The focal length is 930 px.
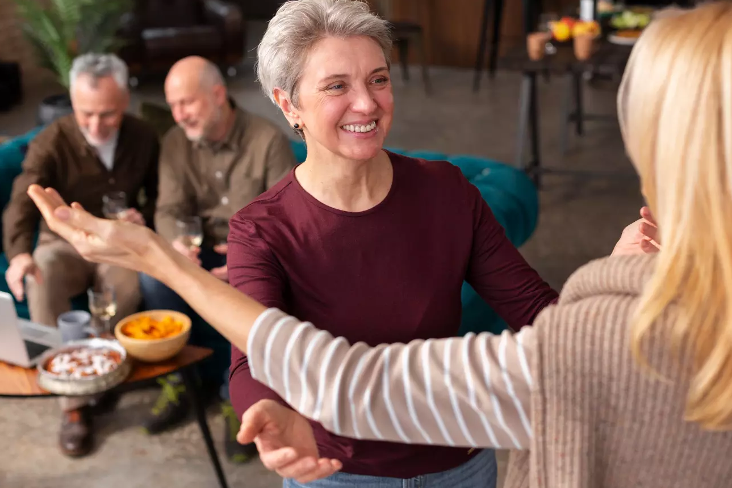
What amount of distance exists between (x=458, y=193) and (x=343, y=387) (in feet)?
2.25

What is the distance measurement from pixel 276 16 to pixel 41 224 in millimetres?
2396

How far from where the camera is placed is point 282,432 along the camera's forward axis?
1183 millimetres

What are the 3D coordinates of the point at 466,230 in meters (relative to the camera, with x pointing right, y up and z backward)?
(0.17, 0.02, -1.57)

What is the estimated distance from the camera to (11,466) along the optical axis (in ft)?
10.1

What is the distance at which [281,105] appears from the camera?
5.24 feet

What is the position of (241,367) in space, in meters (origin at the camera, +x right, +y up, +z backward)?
(-0.19, -0.19, -1.39)

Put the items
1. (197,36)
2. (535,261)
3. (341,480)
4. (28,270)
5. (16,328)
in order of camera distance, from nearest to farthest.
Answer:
(341,480), (16,328), (28,270), (535,261), (197,36)

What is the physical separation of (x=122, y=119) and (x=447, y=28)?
222 inches

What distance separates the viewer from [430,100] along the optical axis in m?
7.70

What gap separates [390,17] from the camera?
8731mm

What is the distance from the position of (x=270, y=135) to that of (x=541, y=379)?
260cm

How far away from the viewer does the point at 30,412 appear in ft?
11.2

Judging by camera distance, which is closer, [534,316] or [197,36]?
[534,316]

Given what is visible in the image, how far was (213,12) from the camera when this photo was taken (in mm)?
8180

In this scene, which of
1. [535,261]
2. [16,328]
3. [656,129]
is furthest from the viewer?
[535,261]

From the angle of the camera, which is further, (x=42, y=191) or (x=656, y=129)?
(x=42, y=191)

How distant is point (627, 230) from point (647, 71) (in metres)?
0.56

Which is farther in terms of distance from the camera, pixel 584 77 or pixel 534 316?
pixel 584 77

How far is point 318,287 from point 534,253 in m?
3.39

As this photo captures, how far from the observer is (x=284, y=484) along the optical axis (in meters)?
1.64

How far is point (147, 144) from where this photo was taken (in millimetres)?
3586

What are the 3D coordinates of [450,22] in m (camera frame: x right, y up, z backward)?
(0.79, 2.06, -8.69)
